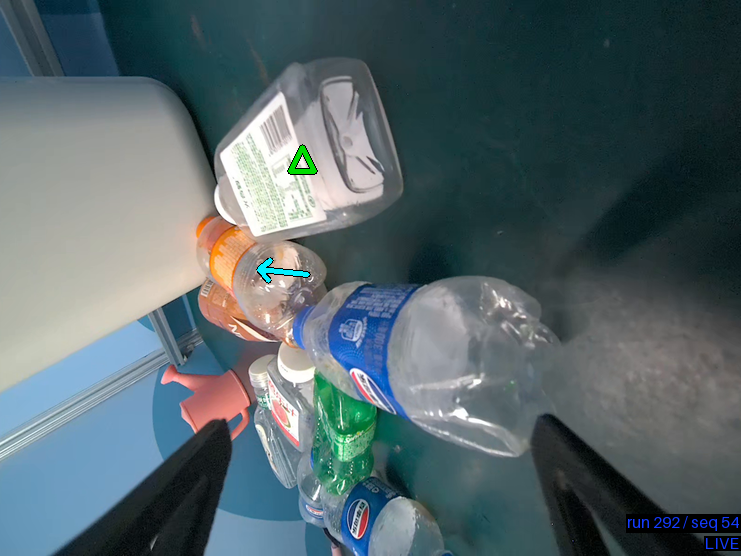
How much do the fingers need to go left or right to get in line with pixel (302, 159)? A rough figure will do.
Left 27 millimeters
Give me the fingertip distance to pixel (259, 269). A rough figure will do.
143 millimeters
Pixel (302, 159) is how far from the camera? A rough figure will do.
129 millimeters
